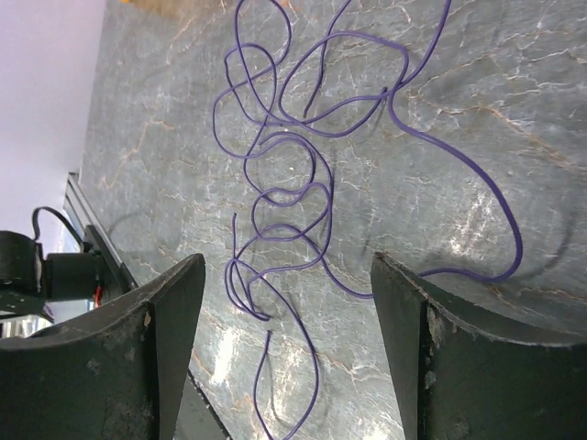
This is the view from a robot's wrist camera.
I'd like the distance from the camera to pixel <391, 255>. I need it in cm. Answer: 16.9
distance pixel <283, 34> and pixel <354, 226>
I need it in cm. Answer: 14.0
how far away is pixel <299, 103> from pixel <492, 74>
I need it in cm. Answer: 11.1
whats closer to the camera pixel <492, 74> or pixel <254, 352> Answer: pixel <492, 74>
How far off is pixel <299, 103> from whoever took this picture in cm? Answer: 22.0
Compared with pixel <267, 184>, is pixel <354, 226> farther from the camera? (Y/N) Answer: N
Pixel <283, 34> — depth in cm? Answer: 23.4
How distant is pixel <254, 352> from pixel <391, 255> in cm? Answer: 12.6
